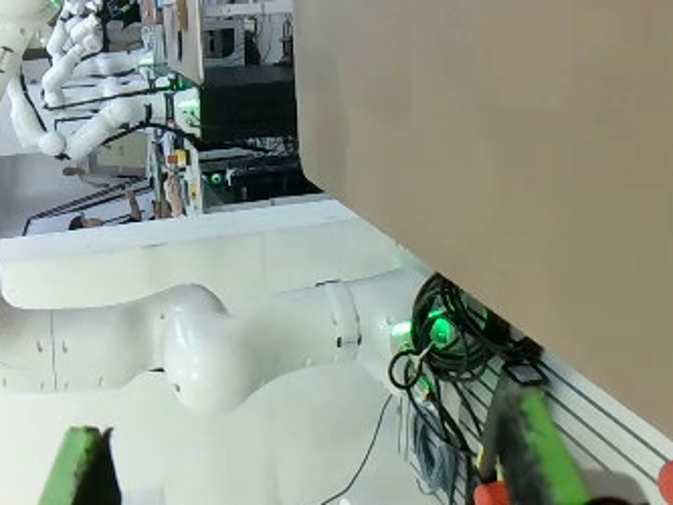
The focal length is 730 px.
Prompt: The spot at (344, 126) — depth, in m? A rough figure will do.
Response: 0.92 meters, roughly.

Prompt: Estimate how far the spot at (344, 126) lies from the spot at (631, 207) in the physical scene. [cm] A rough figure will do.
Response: The distance is about 53 centimeters.

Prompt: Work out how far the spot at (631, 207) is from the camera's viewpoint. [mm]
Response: The spot at (631, 207) sits about 442 millimeters away.

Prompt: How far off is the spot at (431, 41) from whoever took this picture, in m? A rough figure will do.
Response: 0.66 meters.

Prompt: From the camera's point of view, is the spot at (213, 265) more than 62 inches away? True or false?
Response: True.

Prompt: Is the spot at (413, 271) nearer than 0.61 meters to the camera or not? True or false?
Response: False.

